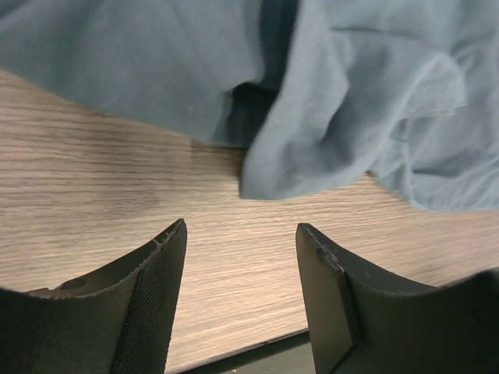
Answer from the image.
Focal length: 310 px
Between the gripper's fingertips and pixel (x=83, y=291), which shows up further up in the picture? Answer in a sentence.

In the picture, the gripper's fingertips appear further up.

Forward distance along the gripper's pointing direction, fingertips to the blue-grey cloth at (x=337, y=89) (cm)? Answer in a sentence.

To be level with the blue-grey cloth, the gripper must still advance 6.6 cm.

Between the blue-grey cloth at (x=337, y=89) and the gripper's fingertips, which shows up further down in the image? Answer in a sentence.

In the image, the gripper's fingertips appear further down.

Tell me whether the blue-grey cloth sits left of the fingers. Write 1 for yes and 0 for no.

0

